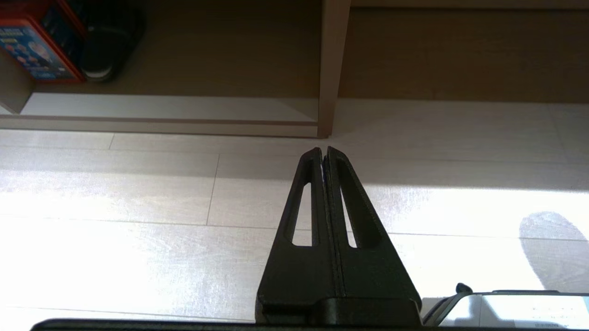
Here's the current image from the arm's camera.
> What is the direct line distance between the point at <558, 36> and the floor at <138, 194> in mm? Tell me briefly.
About 1332 mm apart.
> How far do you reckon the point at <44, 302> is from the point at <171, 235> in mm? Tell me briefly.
That's roughly 299 mm.
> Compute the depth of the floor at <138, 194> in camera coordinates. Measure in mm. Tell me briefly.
769 mm or so.
